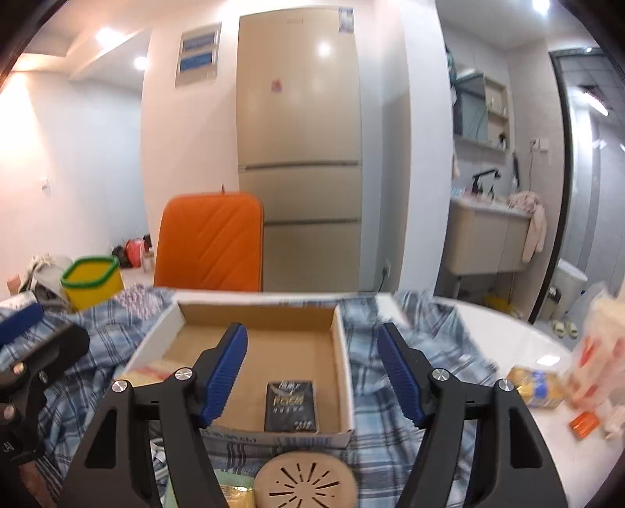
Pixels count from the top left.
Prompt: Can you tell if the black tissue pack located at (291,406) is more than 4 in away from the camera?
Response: yes

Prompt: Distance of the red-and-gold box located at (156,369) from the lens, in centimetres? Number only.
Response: 21.3

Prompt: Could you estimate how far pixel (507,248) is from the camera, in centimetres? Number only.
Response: 112.4

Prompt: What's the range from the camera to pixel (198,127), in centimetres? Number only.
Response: 123.4

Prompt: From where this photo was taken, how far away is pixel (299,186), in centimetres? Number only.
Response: 94.5

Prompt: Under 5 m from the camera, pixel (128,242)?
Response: yes

